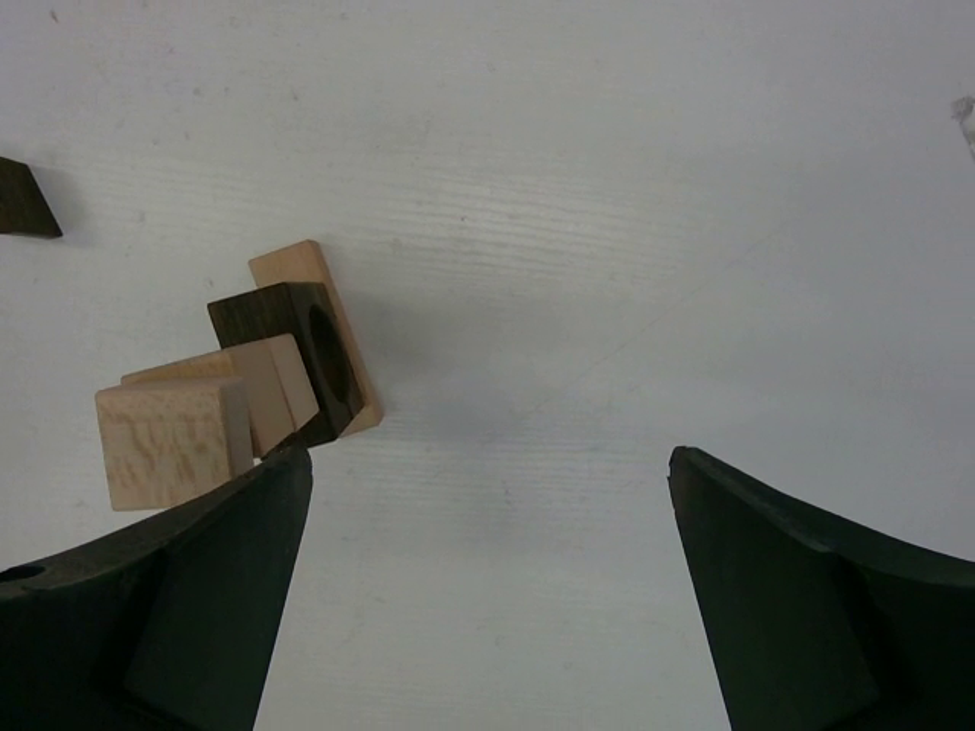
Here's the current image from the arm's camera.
**Question:** Calling sorted(objects, key=lambda o: o.y) on pixel coordinates with y pointing down, which is first, the tan cube at (174,434) or the dark brown block at (25,213)?
**Answer:** the dark brown block

**Question:** In the camera view, does sliding the tan cube at (174,434) toward the dark brown block at (25,213) mean moving it left or right?
**Answer:** left

**Question:** If the photo were rotated 360 degrees, which side would the dark brown block at (25,213) end up on, right or left?
**Answer:** left

